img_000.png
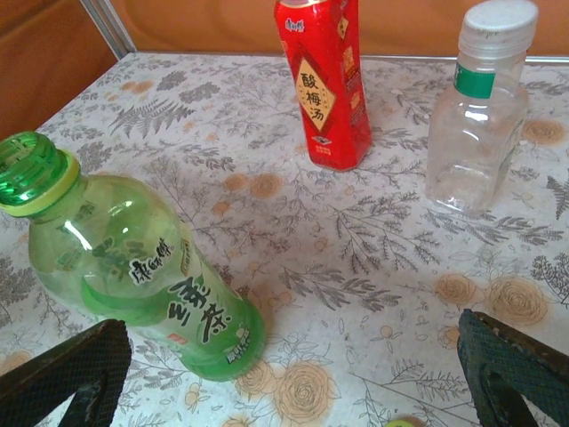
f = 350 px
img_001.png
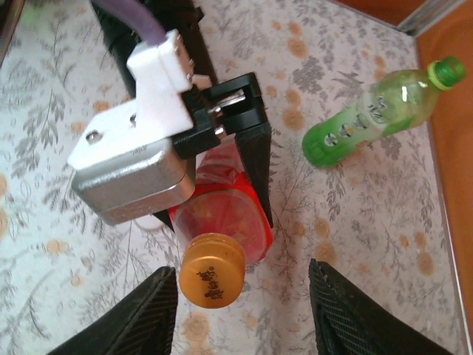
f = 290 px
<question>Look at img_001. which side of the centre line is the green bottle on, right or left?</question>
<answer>right</answer>
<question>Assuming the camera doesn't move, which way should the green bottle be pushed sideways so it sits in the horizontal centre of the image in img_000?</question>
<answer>right</answer>
